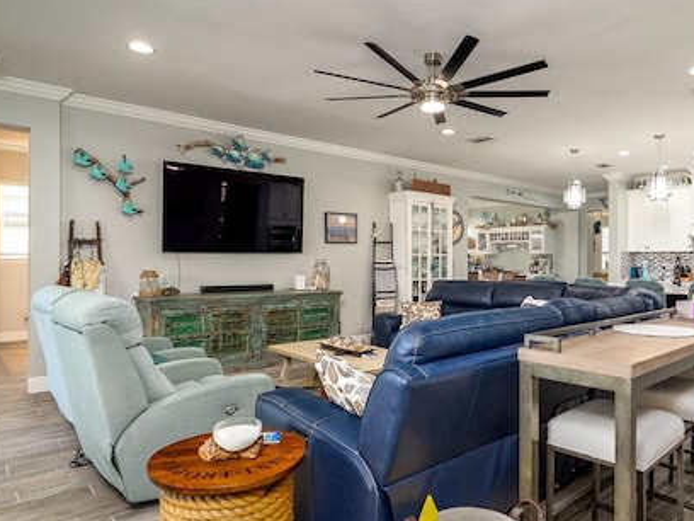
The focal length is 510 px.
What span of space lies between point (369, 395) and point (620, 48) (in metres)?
2.93

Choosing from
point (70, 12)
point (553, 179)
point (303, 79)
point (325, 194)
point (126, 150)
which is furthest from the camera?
point (553, 179)

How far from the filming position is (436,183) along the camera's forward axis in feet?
23.2

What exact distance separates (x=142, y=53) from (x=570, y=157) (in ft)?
17.2

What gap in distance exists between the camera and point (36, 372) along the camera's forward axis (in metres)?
4.74

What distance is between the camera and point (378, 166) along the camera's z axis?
6.88 m

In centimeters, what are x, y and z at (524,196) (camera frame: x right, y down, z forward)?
(329, -118, 902)

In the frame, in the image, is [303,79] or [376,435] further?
[303,79]

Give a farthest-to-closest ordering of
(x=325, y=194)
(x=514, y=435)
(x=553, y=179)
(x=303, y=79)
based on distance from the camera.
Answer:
(x=553, y=179), (x=325, y=194), (x=303, y=79), (x=514, y=435)

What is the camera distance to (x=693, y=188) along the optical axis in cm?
684

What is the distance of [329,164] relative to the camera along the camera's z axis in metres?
6.44

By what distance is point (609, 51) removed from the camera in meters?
3.24

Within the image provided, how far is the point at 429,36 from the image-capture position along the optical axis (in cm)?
317

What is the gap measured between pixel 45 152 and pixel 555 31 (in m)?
4.18

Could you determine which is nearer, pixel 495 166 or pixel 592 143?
pixel 592 143

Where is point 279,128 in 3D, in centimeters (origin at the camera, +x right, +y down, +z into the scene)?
(-70, -143, 568)

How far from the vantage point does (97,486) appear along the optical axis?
280 centimetres

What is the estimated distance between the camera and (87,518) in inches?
97.2

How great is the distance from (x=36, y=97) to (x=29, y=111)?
130 mm

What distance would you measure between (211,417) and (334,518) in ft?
3.11

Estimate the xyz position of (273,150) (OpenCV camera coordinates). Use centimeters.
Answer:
(-81, -125, 601)

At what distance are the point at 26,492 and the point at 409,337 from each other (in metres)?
2.29

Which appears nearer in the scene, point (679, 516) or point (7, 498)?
point (679, 516)
